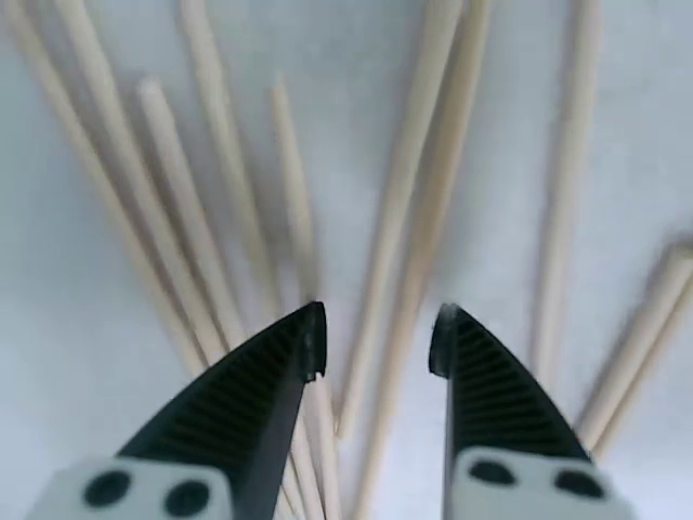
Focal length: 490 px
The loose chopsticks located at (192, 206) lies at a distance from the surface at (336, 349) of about 0.06 m.
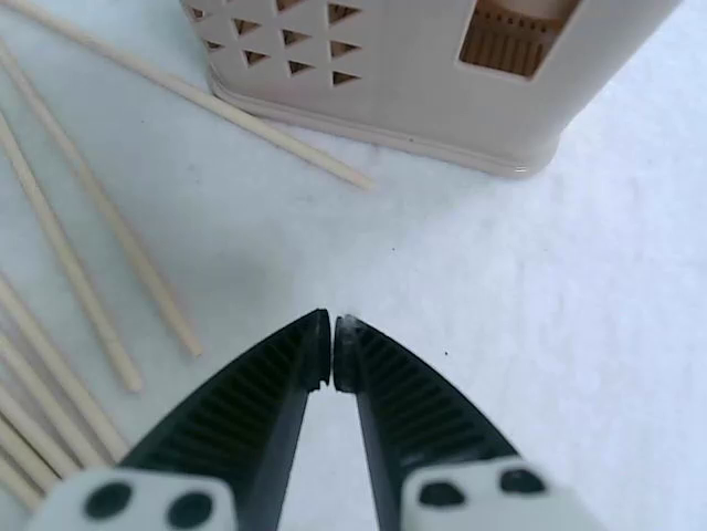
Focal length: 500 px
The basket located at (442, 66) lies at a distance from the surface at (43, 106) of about 0.17 m.
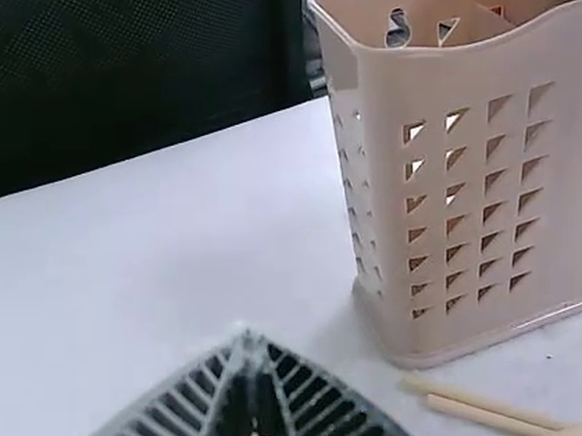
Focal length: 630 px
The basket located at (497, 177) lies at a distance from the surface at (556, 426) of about 0.10 m.
